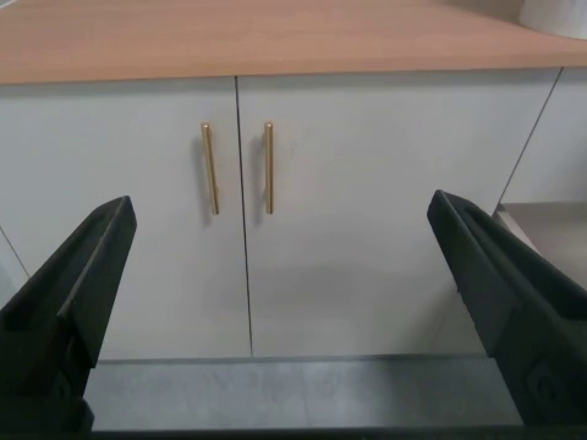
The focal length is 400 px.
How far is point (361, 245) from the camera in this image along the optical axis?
2.217 ft

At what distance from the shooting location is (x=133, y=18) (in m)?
0.629

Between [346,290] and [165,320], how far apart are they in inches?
14.30

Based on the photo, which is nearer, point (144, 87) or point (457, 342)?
point (144, 87)

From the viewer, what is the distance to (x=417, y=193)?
0.613 m

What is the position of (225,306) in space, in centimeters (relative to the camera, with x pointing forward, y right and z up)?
(76.0, -13.4, -16.8)

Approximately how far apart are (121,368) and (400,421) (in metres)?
0.685

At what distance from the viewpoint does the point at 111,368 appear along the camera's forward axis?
0.963 meters

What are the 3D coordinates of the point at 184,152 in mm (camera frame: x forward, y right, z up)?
(526, -150, 91)

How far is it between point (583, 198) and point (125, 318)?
0.825 metres

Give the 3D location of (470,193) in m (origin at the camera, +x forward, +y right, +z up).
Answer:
(0.621, 0.262, 0.039)

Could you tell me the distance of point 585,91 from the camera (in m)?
0.531

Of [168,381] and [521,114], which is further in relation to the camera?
[168,381]

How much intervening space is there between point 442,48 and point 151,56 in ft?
1.168

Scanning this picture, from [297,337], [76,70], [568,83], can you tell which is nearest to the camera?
[76,70]

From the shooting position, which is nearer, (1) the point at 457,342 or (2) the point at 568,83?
(2) the point at 568,83

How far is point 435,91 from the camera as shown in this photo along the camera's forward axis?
0.506m

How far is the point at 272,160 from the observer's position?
511 mm

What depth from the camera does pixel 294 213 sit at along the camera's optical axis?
2.026 feet

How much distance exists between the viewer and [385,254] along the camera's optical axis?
69.7cm

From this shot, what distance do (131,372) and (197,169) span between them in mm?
680

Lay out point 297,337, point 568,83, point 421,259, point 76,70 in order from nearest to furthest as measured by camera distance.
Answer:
point 76,70, point 568,83, point 421,259, point 297,337

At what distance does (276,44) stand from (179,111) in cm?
15.2
